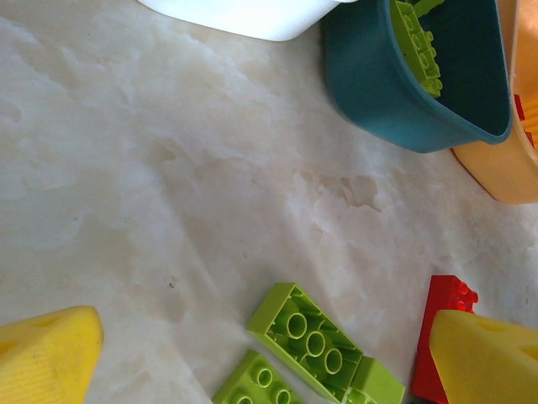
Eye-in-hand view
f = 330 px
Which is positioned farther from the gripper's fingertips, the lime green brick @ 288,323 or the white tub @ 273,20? The white tub.
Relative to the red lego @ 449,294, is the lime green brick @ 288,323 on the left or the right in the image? Left.
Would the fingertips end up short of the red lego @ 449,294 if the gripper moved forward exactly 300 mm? No.
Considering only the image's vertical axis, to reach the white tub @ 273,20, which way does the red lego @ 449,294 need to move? Up.
